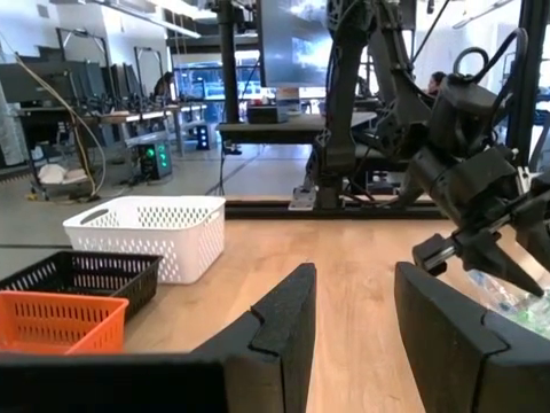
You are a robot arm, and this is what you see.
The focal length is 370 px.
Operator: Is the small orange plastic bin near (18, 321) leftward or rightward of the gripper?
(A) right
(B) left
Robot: (B) left
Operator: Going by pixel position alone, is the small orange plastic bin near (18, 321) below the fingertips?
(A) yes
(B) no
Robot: (A) yes
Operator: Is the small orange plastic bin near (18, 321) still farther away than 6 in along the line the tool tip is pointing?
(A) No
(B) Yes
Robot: (B) Yes
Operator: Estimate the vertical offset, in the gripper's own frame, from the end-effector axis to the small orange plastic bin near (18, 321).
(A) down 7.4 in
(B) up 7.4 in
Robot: (A) down 7.4 in
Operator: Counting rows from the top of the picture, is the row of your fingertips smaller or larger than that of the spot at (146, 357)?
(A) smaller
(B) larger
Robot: (A) smaller
